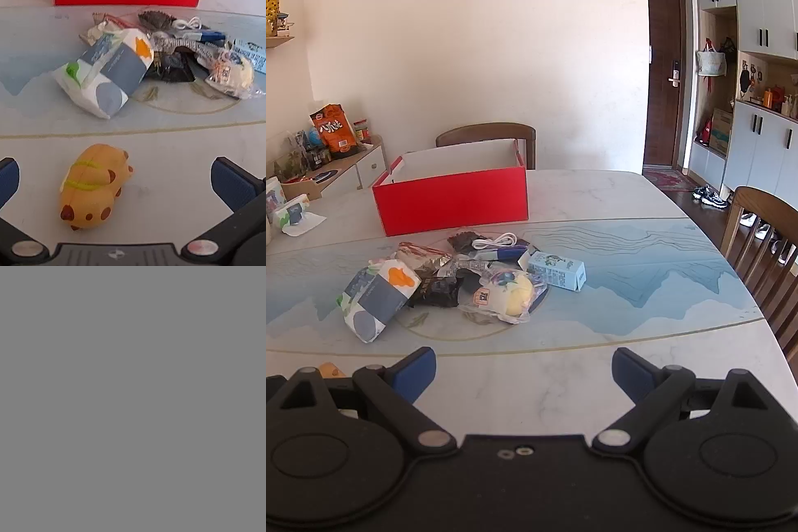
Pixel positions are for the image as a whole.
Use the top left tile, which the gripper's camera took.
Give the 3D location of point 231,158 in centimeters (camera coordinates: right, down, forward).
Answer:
(11.1, 3.1, 32.4)

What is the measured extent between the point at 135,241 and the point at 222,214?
0.09m

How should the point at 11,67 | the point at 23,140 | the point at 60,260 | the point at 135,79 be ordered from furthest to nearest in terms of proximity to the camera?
the point at 11,67, the point at 135,79, the point at 23,140, the point at 60,260

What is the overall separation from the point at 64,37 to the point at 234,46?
259 millimetres

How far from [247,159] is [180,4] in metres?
0.35

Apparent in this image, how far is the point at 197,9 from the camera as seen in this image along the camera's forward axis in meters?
0.55

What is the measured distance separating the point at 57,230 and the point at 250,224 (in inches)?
8.21

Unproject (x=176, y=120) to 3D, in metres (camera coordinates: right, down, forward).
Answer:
(0.052, -0.014, 0.350)

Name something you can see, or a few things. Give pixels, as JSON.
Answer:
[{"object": "green band", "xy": [94, 186]}]

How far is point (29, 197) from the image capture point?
0.858 ft

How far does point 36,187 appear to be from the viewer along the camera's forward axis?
269 millimetres

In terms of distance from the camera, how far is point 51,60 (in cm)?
38.6

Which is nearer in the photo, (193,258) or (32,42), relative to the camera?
(193,258)

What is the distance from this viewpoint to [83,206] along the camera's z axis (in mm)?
227

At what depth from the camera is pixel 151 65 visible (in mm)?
368

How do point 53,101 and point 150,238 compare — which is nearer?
point 150,238

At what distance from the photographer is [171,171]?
30.4 centimetres

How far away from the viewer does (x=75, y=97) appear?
323 mm
